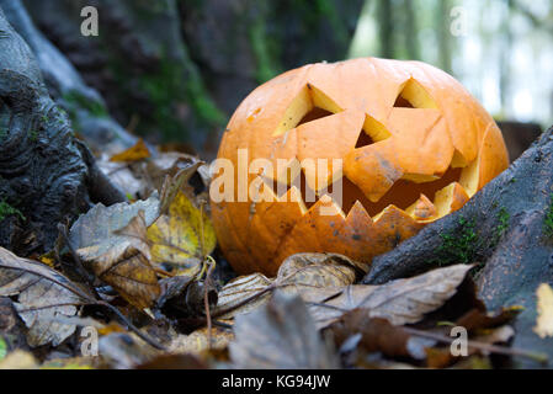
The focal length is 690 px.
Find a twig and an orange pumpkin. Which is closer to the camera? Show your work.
Twig: at (482, 346), depth ≈ 42.7 cm
Orange pumpkin: at (371, 152), depth ≈ 60.3 cm
Depths: 42.7 < 60.3
Closer to the camera: twig
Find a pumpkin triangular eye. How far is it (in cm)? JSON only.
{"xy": [307, 108], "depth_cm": 66.2}
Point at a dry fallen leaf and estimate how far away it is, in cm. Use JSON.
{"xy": [395, 297], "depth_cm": 47.2}
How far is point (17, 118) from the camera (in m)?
0.584
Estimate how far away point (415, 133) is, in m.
0.609
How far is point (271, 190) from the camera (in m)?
0.630
